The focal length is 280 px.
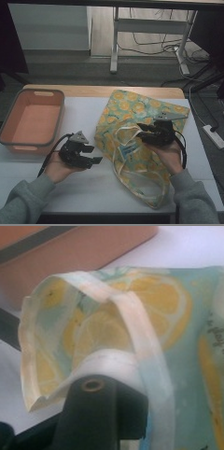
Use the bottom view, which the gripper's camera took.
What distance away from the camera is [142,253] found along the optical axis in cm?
39.7

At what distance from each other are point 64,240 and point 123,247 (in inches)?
3.53

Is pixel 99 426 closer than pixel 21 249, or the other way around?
pixel 99 426

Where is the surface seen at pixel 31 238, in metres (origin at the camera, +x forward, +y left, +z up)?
(0.334, 0.090, 0.114)

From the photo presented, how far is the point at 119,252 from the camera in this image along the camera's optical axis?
0.406 metres

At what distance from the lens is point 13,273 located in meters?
0.348

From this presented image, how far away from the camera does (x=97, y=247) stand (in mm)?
384

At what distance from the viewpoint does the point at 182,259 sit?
357 mm

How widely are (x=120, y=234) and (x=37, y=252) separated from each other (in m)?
0.118

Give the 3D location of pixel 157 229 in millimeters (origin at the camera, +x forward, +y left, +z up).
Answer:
(423, -72, 171)

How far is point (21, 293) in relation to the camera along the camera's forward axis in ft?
1.202

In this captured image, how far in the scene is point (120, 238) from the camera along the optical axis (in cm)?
39.5

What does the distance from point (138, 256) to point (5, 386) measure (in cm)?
23.6

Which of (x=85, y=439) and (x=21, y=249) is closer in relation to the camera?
(x=85, y=439)

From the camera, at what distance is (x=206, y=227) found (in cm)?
39.2

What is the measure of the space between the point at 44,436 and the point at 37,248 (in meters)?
0.312

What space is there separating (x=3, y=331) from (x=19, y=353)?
0.287ft

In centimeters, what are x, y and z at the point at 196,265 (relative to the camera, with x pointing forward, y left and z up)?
(34.0, -10.8, 9.4)

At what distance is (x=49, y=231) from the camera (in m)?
0.339
